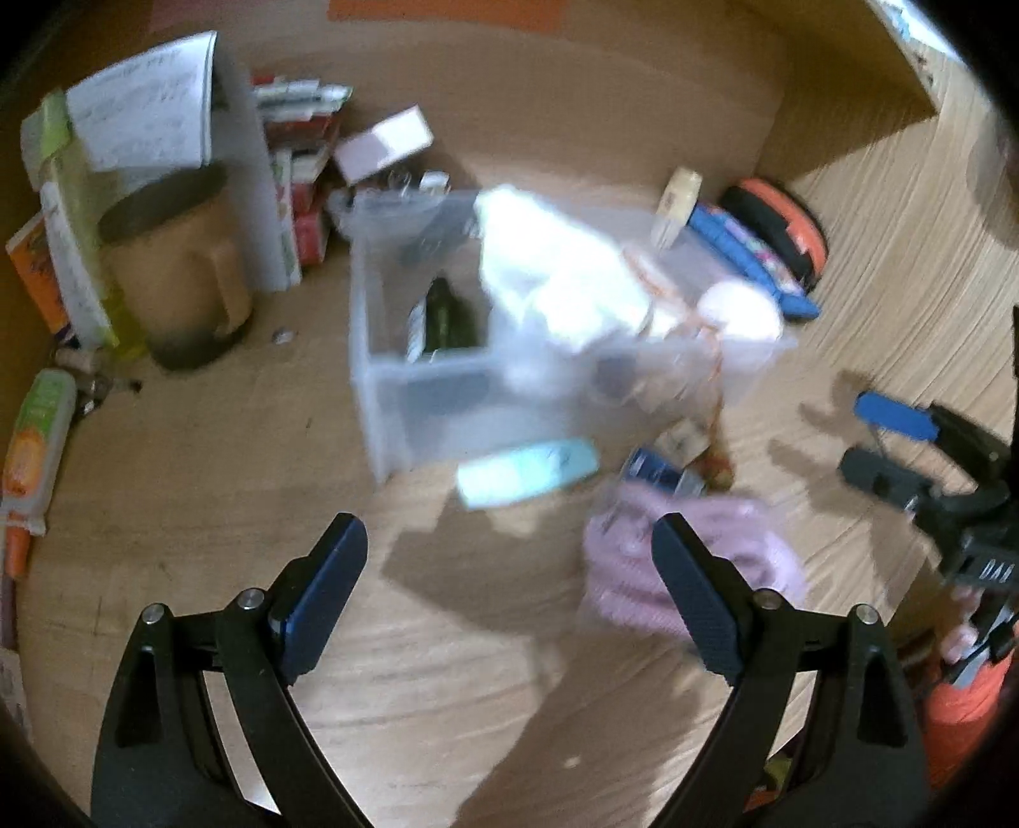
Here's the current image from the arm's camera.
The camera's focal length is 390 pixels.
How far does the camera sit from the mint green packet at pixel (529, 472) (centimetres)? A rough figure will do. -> Approx. 18 cm.
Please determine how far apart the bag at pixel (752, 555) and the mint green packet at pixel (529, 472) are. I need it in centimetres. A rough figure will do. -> Approx. 12 cm.
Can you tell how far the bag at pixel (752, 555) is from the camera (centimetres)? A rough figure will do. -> Approx. 15 cm.
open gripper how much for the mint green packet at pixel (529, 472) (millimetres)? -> Approx. 25 mm.
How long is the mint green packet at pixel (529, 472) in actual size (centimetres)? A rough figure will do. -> Approx. 7 cm.
